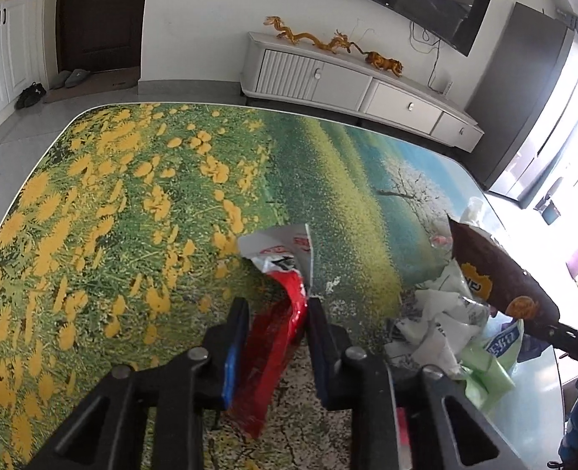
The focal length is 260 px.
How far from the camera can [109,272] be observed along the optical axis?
0.396 ft

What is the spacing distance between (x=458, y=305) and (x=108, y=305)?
0.605ft

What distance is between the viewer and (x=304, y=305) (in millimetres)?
113

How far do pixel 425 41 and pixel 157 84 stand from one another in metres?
1.744

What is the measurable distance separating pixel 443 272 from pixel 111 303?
0.186 metres

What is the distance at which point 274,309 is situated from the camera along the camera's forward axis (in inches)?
5.06

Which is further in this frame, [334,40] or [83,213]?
[334,40]

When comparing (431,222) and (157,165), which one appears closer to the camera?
(157,165)

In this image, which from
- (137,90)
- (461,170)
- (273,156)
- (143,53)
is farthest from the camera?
(137,90)

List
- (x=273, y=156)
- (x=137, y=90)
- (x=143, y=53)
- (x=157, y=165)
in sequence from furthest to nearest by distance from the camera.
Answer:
(x=137, y=90)
(x=143, y=53)
(x=273, y=156)
(x=157, y=165)

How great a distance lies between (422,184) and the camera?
273 millimetres

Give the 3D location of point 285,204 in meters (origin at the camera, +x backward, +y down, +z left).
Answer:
(-0.189, -0.023, 0.003)

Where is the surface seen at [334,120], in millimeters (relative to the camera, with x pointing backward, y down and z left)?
(-1434, -692, -283)

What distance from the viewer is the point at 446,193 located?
28.1 cm

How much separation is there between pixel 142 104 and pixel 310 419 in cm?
33.2

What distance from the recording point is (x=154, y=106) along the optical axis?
0.780 feet

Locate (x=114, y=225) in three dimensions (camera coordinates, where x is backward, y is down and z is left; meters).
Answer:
(-0.139, -0.006, 0.113)

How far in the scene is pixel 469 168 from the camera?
1.748 meters

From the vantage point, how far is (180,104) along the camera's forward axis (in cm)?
25.1

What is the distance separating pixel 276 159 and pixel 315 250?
98 millimetres

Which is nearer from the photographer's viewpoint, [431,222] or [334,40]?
[431,222]

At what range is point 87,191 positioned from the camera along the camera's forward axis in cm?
14.8

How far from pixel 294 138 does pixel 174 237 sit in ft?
0.544
